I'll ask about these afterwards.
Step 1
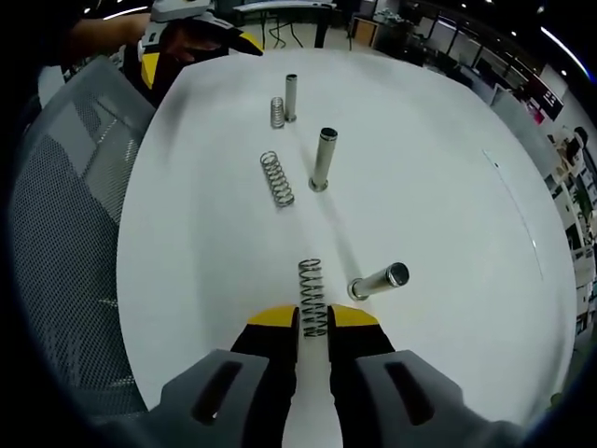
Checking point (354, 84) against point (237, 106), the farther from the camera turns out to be point (354, 84).
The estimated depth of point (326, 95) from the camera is 9.9 inches.
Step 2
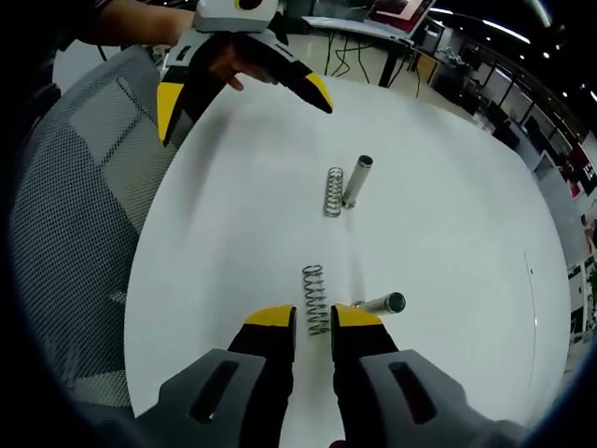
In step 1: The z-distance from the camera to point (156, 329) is 4.0 inches.
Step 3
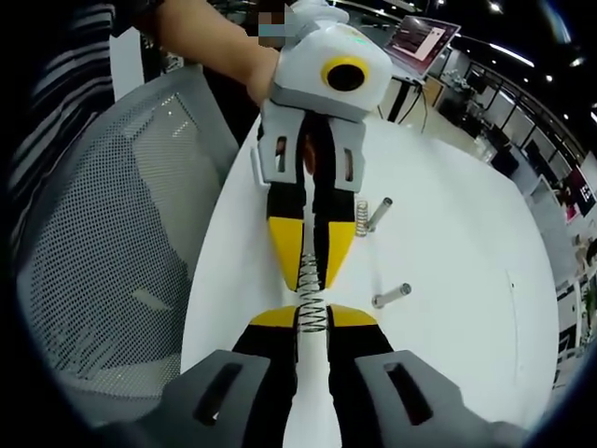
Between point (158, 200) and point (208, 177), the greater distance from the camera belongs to point (208, 177).
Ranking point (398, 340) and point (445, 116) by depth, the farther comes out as point (445, 116).
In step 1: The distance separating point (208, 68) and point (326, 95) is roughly 12.1 inches.
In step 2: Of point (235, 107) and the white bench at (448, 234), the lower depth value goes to the white bench at (448, 234).
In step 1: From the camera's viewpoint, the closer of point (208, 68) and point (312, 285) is point (312, 285).
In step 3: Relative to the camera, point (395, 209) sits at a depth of 11.4 inches.
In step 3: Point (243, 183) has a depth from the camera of 10.7 inches.
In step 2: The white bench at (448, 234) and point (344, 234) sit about 5.1 inches from each other.
